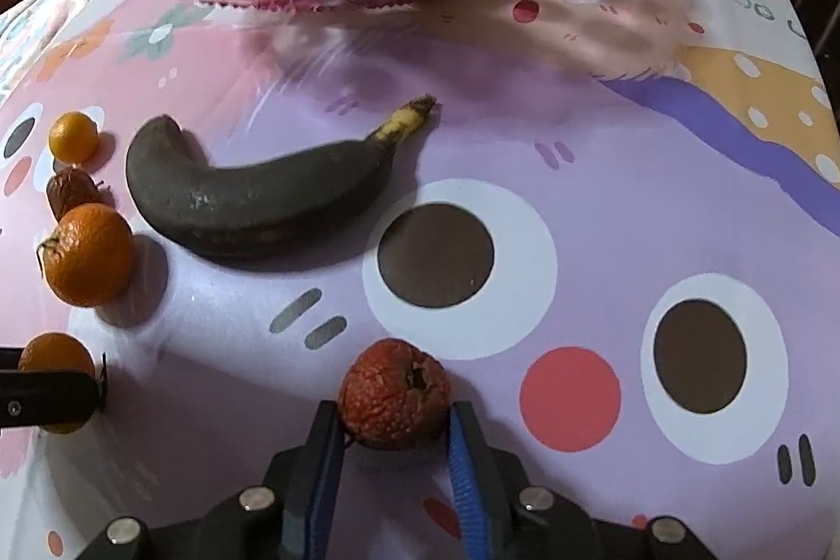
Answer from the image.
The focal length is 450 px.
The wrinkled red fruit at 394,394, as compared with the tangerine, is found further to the right in the image.
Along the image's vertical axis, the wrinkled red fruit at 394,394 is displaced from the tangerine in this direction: down.
